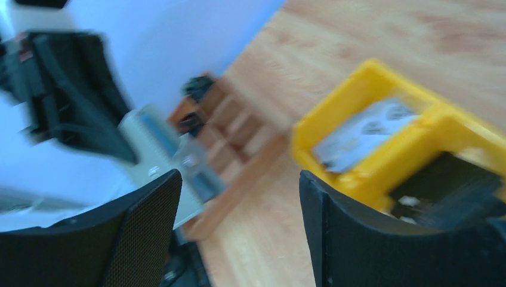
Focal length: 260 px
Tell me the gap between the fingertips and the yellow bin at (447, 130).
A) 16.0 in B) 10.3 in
B) 10.3 in
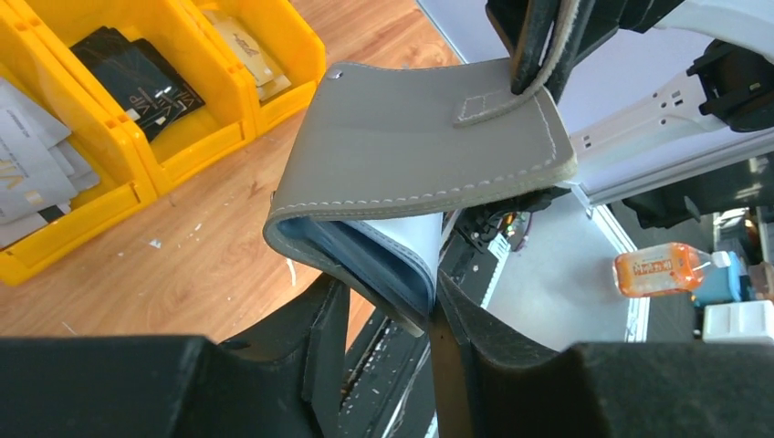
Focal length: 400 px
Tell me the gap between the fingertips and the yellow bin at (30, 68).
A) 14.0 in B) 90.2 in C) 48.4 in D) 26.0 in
A) 14.0 in
